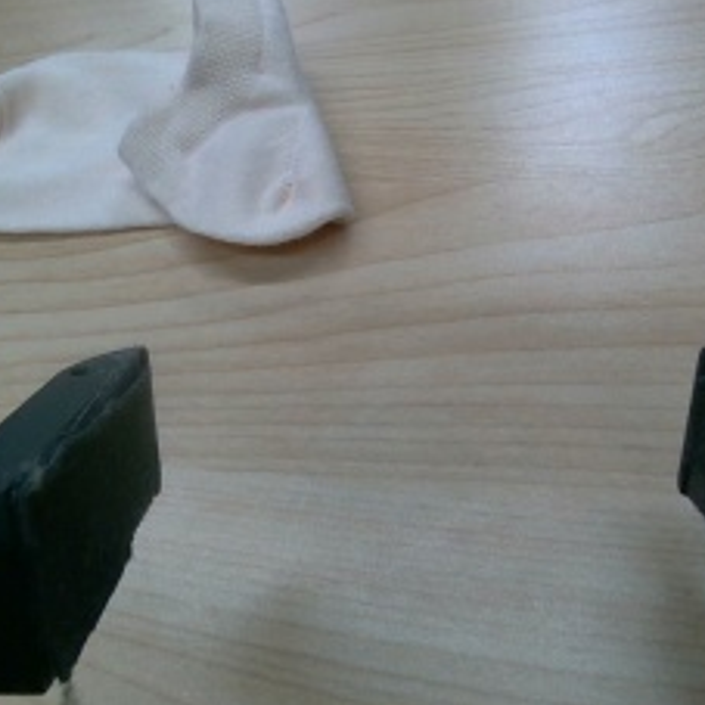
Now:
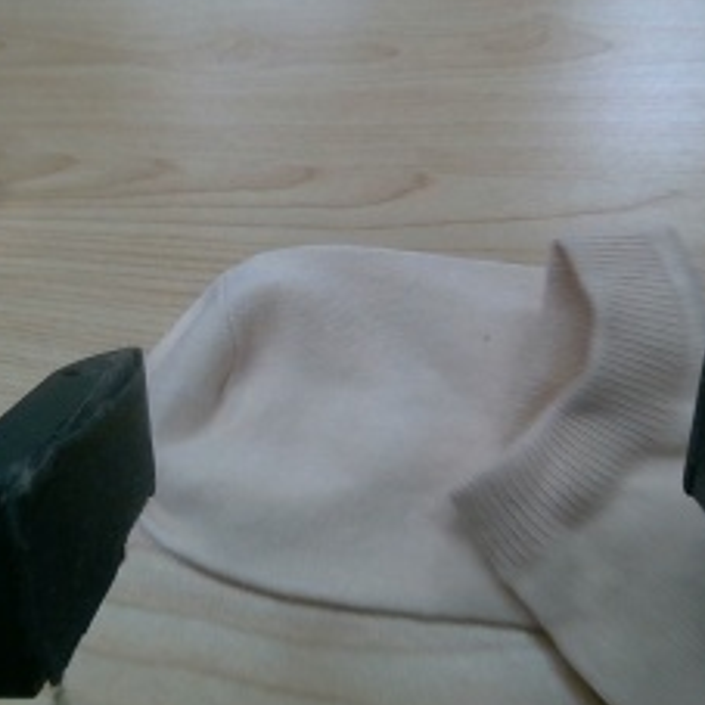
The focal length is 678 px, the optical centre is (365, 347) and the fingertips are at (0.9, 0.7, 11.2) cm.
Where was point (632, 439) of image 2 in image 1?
[226, 98]
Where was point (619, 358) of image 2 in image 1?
[216, 47]
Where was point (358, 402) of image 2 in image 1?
[87, 138]
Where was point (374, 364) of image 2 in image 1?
[101, 117]
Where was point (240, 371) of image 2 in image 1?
[7, 128]
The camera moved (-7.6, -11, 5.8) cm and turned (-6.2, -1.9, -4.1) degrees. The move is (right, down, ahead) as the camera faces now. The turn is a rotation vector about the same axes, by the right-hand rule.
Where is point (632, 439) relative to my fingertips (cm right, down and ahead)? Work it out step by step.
Same point in image 1: (226, 98)
Lens distortion: small
With the camera's turn undone = (226, 98) rotated by (6.2, 1.9, 4.1) degrees = (265, 4)
Disparity in y = 4 - 439 = -435 px
Pixels from centre = 4 - 347 = -343 px
Depth = (focal length * move down - pixels from centre * move ahead) / disparity = (678 * (-11) - (-343) * 5.8) / (-435) = (-7458 - (-1989.4)) / (-435) = -5468.6 / (-435) = 12.6 cm
Right of the camera = (x - centre x) * depth / focal length = (632 - 365) * 12.6 / 678 = 5.0 cm
Down from the camera = (y - centre y) * depth / focal length = (439 - 347) * 12.6 / 678 = 1.7 cm
Offset = (right, down, depth) - fingertips = (5.0, 1.7, 12.6) - (0.9, 0.7, 11.2) = (4.1, 1.0, 1.4) cm
Would the fingertips close on that exact spot? maybe
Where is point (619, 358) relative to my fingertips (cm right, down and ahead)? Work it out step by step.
Same point in image 1: (216, 47)
Lens distortion: small
With the camera's turn undone = (216, 47) rotated by (6.2, 1.9, 4.1) degrees = (257, -53)
Disparity in y = -53 - 358 = -411 px
Pixels from centre = -53 - 347 = -400 px
Depth = (focal length * move down - pixels from centre * move ahead) / disparity = (678 * (-11) - (-400) * 5.8) / (-411) = (-7458 - (-2320)) / (-411) = -5138 / (-411) = 12.5 cm
Right of the camera = (x - centre x) * depth / focal length = (619 - 365) * 12.5 / 678 = 4.7 cm
Down from the camera = (y - centre y) * depth / focal length = (358 - 347) * 12.5 / 678 = 0.2 cm
Offset = (right, down, depth) - fingertips = (4.7, 0.2, 12.5) - (0.9, 0.7, 11.2) = (3.8, -0.5, 1.3) cm
Would the fingertips close on that exact spot? maybe
